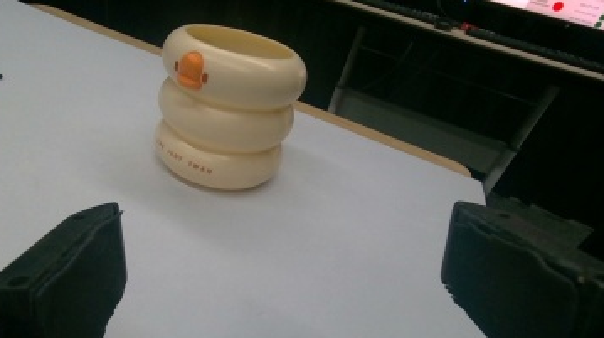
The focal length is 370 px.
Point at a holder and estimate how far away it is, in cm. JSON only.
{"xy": [229, 103], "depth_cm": 23.3}
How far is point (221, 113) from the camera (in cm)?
23.8
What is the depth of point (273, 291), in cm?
20.9
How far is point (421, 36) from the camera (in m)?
1.014
